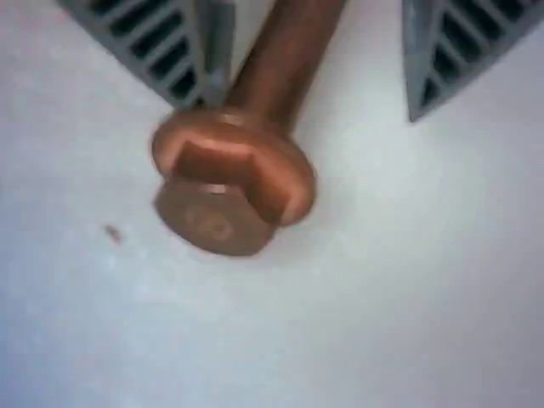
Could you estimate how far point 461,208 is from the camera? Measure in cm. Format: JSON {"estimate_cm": 11.9}
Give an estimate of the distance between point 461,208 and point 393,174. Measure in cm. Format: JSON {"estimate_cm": 2.4}
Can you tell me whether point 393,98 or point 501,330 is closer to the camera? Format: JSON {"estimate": "point 393,98"}
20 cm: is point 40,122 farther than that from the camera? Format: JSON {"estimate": false}
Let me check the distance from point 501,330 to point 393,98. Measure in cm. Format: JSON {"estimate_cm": 9.0}
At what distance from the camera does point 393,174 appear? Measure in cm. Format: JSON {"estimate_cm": 11.8}
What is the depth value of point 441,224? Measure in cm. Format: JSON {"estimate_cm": 12.2}
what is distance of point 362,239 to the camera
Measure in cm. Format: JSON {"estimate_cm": 12.8}
